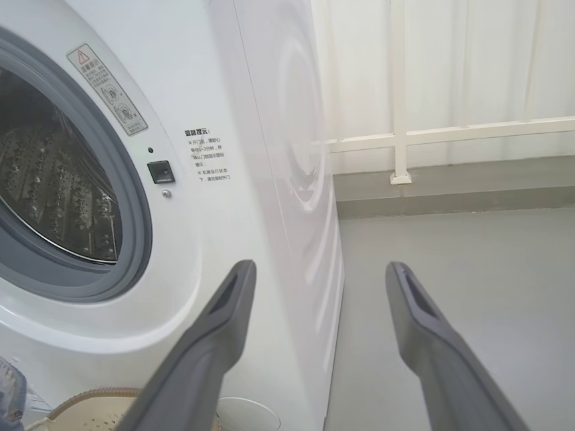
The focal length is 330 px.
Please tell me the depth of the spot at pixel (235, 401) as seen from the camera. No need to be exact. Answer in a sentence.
In camera coordinates, the spot at pixel (235, 401) has a depth of 46 centimetres.
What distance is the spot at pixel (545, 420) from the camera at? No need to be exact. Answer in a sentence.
The spot at pixel (545, 420) lies at roughly 45 centimetres from the camera.
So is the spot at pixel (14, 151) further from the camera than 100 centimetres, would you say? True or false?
false
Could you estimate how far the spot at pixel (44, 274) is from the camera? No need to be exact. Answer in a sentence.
From the viewpoint of this photo, the spot at pixel (44, 274) is 48 centimetres away.
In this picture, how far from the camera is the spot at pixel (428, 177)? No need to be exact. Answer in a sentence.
Relative to the camera, the spot at pixel (428, 177) sits at a depth of 121 centimetres.
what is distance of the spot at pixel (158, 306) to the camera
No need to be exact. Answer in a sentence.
From the lens, the spot at pixel (158, 306) is about 43 centimetres away.
